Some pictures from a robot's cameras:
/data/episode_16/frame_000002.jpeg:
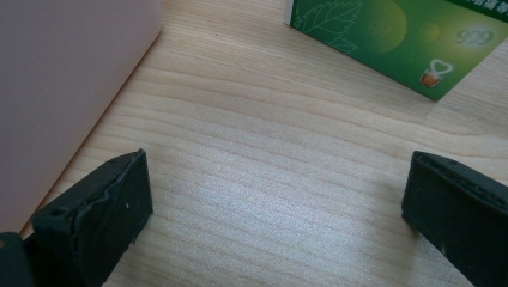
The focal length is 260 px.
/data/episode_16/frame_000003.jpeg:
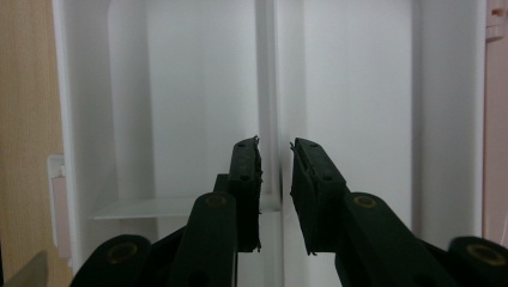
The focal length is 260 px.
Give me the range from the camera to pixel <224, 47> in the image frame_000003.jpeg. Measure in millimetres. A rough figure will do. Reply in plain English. The distance from the camera to pixel <224, 47> in the image frame_000003.jpeg comes out to 197 mm.
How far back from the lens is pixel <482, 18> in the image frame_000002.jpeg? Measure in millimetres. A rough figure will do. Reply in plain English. Along the camera's viewing axis, pixel <482, 18> in the image frame_000002.jpeg is 87 mm out.
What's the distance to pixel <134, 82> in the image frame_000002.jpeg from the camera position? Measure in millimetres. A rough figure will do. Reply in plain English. The range from the camera to pixel <134, 82> in the image frame_000002.jpeg is 124 mm.
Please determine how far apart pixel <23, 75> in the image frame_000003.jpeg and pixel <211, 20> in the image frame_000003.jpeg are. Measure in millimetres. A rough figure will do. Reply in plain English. The estimated distance from pixel <211, 20> in the image frame_000003.jpeg to pixel <23, 75> in the image frame_000003.jpeg is 167 mm.
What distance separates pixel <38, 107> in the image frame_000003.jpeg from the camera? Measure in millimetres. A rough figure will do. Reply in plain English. In camera coordinates, pixel <38, 107> in the image frame_000003.jpeg has a depth of 219 mm.
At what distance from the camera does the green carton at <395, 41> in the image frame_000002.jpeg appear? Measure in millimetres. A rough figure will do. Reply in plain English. Measured from the camera, the green carton at <395, 41> in the image frame_000002.jpeg is 109 mm away.
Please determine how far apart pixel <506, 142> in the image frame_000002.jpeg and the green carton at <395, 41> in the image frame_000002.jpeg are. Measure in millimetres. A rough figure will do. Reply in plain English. In the real scene, pixel <506, 142> in the image frame_000002.jpeg and the green carton at <395, 41> in the image frame_000002.jpeg are separated by 63 mm, point to point.
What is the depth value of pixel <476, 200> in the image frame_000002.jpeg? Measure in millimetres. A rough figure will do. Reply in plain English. The distance from the camera to pixel <476, 200> in the image frame_000002.jpeg comes out to 60 mm.
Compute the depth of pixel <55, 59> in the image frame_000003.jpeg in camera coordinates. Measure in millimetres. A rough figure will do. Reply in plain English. Pixel <55, 59> in the image frame_000003.jpeg lies at roughly 217 mm from the camera.
